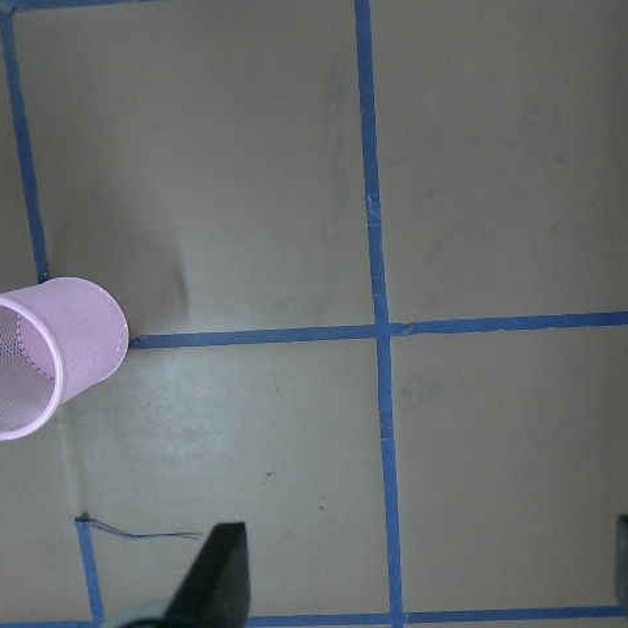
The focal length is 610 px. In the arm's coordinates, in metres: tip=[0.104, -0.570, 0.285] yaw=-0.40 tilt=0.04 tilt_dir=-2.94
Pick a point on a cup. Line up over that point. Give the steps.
Cup: pixel (34, 353)
Spot straight below the gripper: (412, 340)
Gap right in the image ~ -0.281 m
Gap up in the image ~ -0.005 m
Image right, in the arm's axes = (cos(yaw), sin(yaw)) = (cos(-0.40), sin(-0.40)) = (0.921, -0.389)
Image up, in the arm's axes = (-sin(yaw), cos(yaw)) = (0.389, 0.921)
Move = gap right * image right + gap up * image up = -0.281 * (0.921, -0.389) + (-0.005) * (0.389, 0.921) = (-0.261, 0.105) m
Target = tip + move = (0.104, -0.570) + (-0.261, 0.105) = (-0.157, -0.465) m
Length of the move = sqrt((-0.261)**2 + 0.105**2) = 0.281 m
Lined up before moving (within 0.02 m)? 0.281 >= 0.02, so no
